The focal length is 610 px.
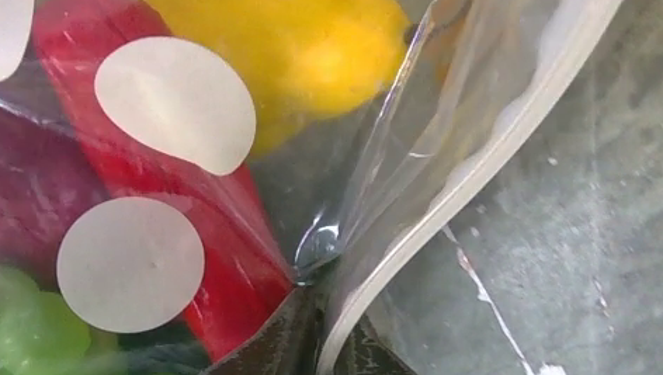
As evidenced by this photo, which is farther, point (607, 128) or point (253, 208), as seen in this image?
point (607, 128)

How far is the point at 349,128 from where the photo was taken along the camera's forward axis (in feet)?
0.504

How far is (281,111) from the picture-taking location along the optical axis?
14.9cm

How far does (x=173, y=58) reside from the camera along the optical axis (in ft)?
0.445

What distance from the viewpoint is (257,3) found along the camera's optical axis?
144 mm

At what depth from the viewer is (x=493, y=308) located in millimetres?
219

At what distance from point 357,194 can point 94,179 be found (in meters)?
0.061

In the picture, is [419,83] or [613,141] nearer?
[419,83]

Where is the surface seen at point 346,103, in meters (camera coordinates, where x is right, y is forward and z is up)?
(0.004, 0.152, 0.021)

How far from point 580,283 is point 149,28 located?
0.523 ft

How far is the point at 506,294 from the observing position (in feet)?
0.709

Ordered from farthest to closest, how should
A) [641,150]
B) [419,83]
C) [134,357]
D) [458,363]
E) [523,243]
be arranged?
[458,363]
[523,243]
[641,150]
[419,83]
[134,357]

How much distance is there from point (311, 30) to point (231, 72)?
0.89 inches

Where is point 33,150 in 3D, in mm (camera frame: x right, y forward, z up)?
(-65, 134, 8)

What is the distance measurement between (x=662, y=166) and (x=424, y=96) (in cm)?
8.7

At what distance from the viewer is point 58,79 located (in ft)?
0.442

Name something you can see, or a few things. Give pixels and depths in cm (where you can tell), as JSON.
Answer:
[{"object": "clear polka-dot zip-top bag", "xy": [135, 141]}, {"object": "yellow pear", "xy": [291, 23], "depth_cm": 14.6}, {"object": "green grapes", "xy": [23, 325], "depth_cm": 13.4}]

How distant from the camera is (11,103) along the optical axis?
135 millimetres
